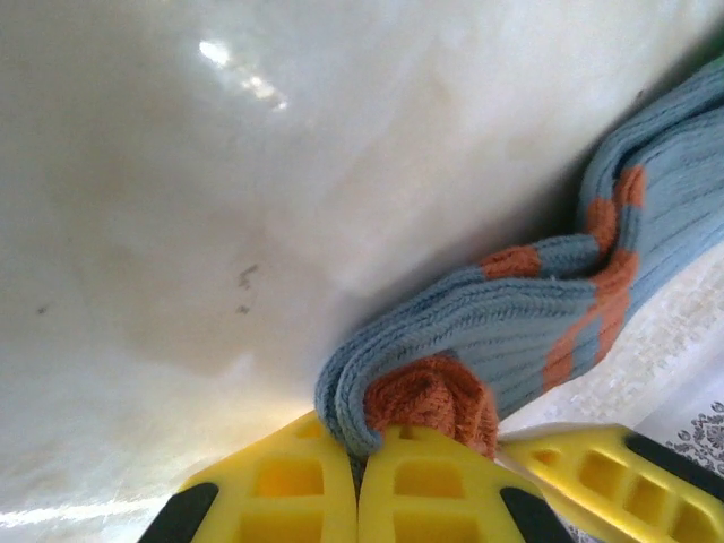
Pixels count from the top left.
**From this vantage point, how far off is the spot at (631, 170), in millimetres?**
88

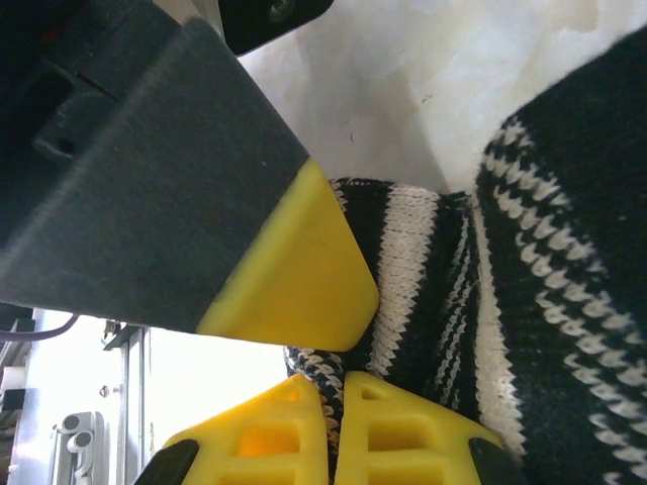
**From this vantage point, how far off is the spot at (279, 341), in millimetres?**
72

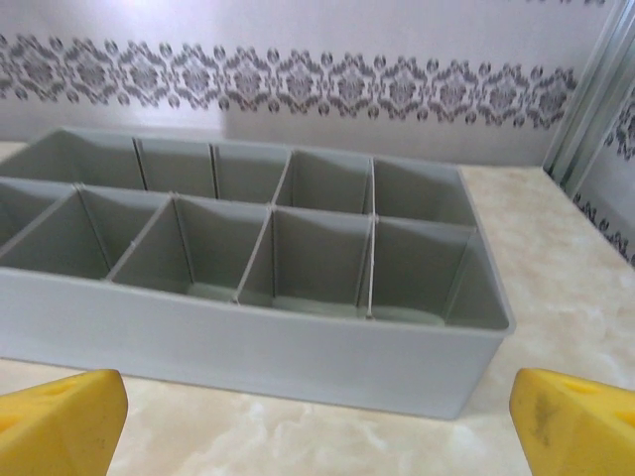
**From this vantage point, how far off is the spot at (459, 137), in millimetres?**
488

